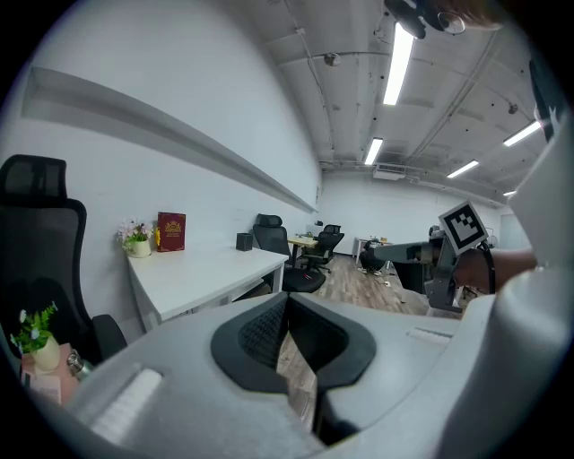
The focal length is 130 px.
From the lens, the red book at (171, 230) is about 62.9 centimetres away.
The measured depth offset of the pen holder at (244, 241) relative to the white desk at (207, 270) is 38.8 centimetres.
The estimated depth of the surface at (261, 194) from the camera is 160.3 centimetres.
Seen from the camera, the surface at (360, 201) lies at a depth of 447.9 centimetres.
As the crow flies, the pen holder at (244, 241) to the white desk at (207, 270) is 40.0 centimetres.
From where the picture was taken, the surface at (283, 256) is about 90.3 centimetres away.
